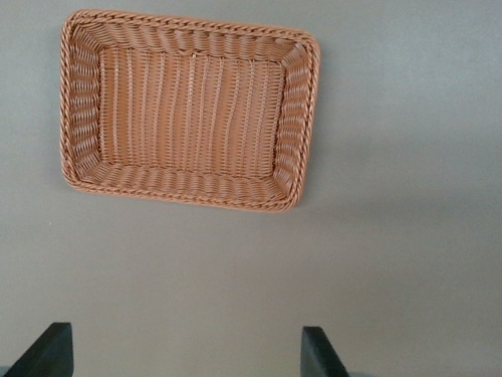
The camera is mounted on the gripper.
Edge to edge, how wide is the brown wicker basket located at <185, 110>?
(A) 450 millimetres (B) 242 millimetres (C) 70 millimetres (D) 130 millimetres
B
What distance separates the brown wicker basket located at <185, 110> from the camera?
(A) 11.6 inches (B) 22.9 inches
B
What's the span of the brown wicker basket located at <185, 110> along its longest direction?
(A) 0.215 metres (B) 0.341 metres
B
